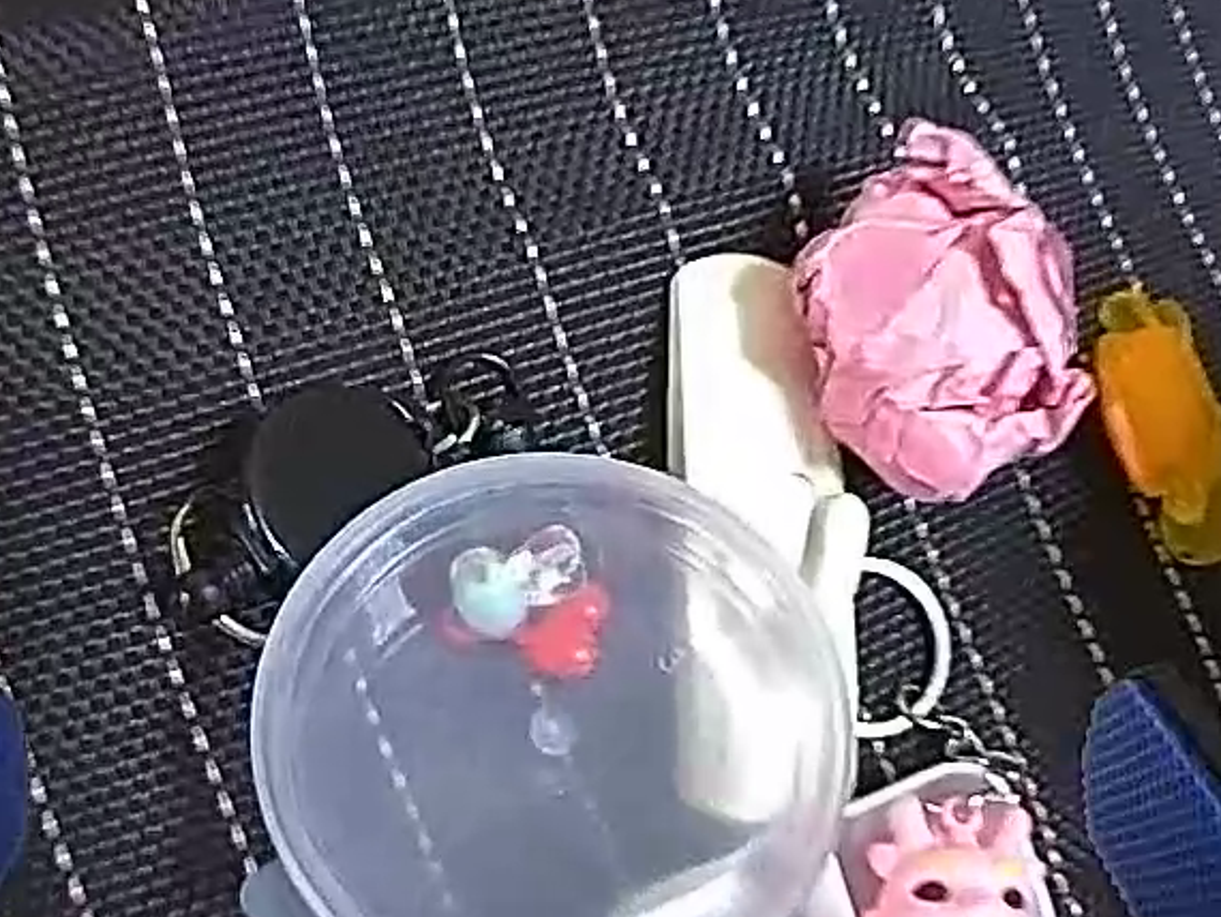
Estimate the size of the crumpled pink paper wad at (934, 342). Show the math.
Physical size ≈ 3.8 cm
Edge pixels: (844, 448), (1044, 216)
Size in the image = √((1044 - 844)² + (448 - 216)²) = 306 px
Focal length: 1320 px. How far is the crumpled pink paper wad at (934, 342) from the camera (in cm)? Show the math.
Distance = focal length · physical size / size in the image = 1320 · 3.8 / 306 = 16.4 cm
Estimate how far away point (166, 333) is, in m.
0.155
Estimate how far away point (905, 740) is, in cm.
16.6
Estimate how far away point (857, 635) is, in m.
0.169
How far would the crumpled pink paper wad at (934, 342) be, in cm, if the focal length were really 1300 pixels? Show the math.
Distance = focal length · physical size / size in the image = 1300 · 3.8 / 306 = 16.1 cm
